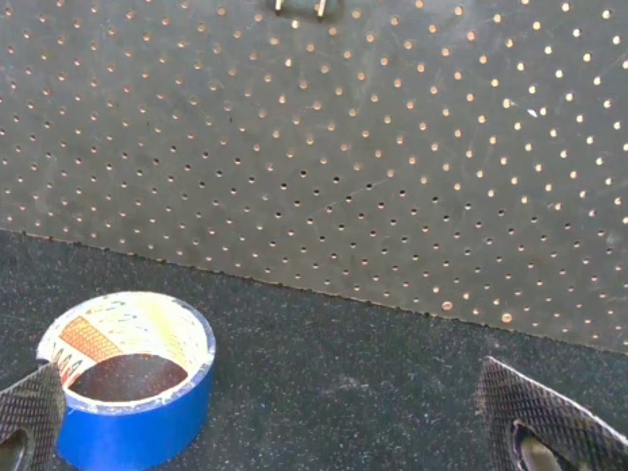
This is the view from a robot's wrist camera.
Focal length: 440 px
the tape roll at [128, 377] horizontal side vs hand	Left.
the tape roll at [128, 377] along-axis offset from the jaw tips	0.128 meters.
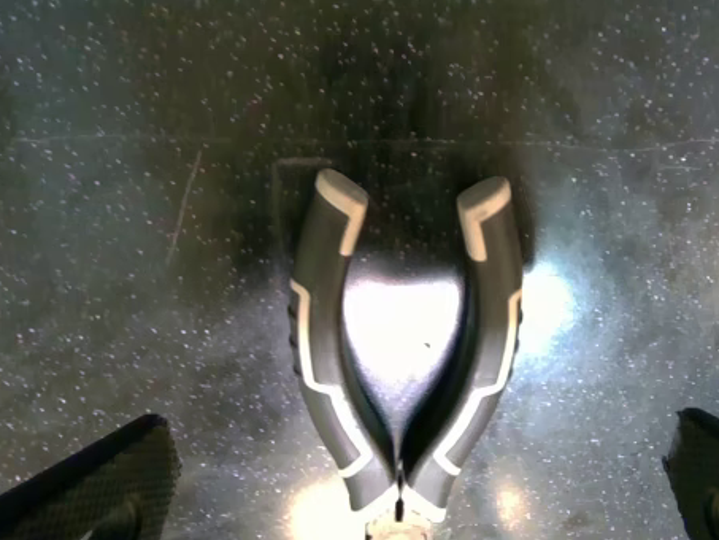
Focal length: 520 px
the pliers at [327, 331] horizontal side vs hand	Left.
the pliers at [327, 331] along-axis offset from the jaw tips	0.029 meters.
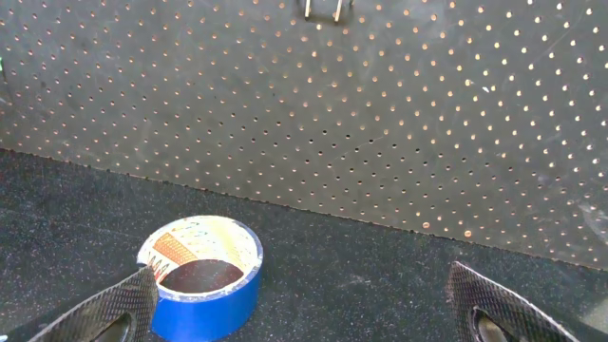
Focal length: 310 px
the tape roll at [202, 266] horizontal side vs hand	Left.
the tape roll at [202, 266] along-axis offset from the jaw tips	0.138 meters.
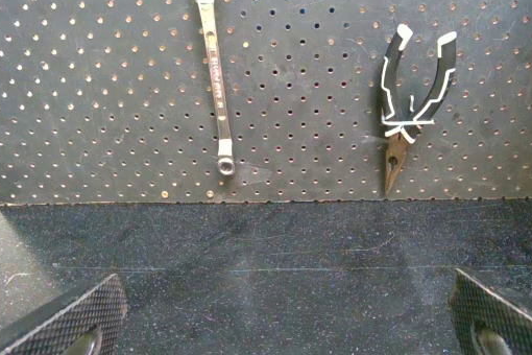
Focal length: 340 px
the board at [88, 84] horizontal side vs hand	Left.
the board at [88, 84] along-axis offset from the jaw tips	0.247 meters.
